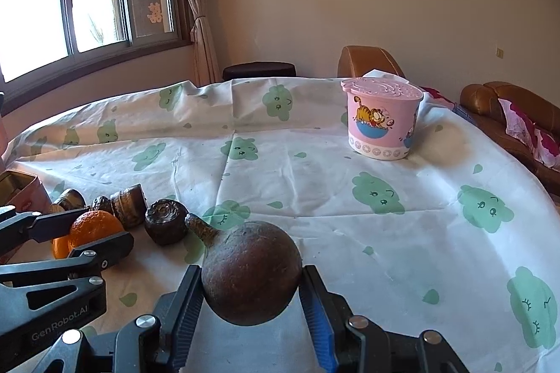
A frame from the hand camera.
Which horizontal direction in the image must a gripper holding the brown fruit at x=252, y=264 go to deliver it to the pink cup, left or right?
Right.

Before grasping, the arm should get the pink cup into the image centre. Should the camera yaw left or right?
Right.

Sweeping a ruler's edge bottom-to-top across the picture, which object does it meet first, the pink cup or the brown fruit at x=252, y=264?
The brown fruit.

